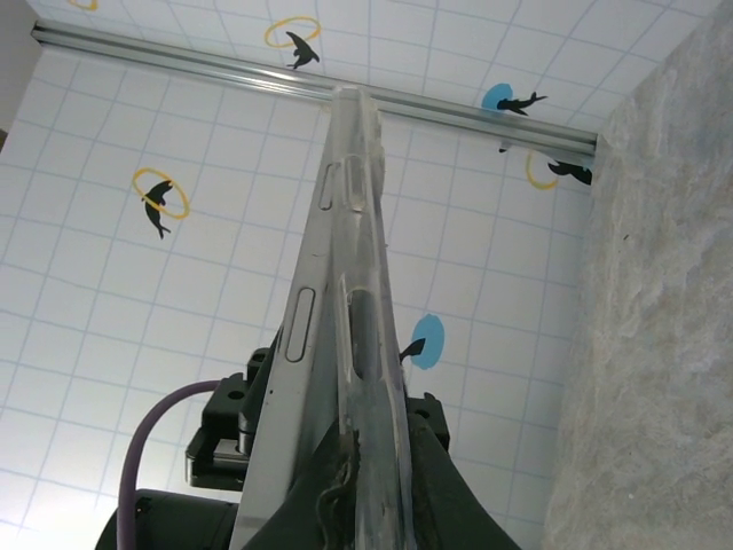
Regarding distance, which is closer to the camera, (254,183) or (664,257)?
(664,257)

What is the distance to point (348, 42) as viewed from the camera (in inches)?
25.73

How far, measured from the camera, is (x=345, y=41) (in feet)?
2.14

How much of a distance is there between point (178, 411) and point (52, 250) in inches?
12.94

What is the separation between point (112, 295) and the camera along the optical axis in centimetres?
69.4

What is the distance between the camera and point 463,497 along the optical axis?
6.1 centimetres

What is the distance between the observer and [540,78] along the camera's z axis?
2.093 ft

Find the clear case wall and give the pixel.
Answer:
(369, 344)

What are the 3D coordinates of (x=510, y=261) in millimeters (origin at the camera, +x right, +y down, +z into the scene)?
(223, -22, 718)

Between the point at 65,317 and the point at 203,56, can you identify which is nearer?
the point at 65,317

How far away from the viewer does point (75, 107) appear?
0.75 meters

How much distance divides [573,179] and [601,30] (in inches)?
10.21

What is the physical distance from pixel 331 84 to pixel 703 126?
0.52 meters

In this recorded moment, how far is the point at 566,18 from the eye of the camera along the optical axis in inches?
20.95

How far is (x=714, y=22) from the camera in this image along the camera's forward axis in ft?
1.50

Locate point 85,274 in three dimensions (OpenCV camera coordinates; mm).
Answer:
(-449, -2, 698)

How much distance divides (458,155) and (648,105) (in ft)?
0.93

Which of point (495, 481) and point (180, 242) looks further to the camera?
point (180, 242)
